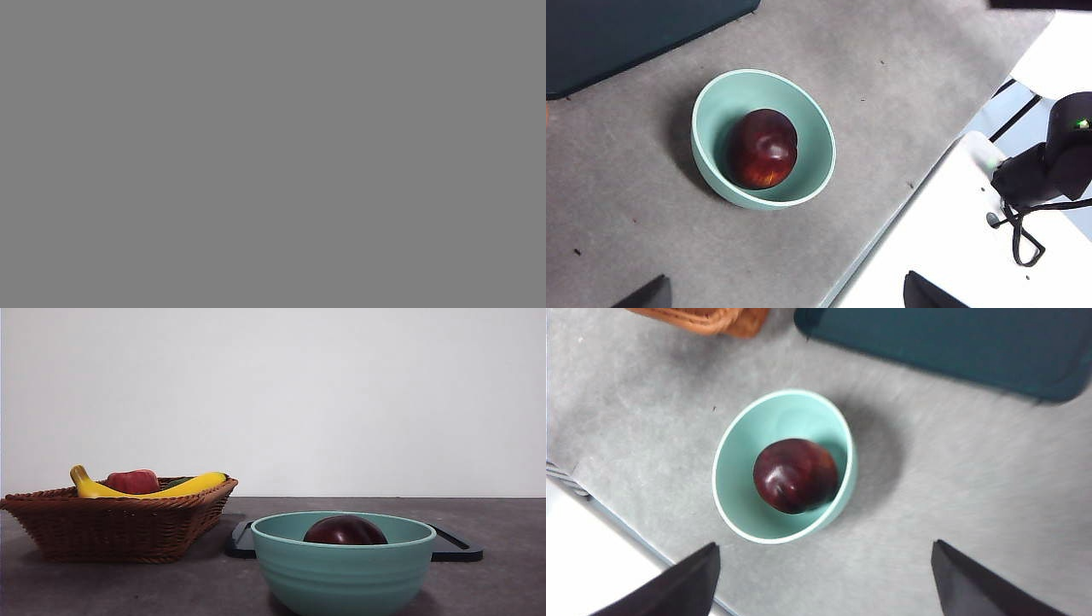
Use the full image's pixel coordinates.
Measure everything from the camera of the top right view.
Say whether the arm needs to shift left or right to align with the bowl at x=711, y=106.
left
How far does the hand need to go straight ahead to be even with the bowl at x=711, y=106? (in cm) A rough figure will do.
25 cm
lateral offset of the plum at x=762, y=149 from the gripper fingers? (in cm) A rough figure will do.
left: 2 cm
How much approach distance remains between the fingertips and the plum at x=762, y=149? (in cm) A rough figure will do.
22 cm
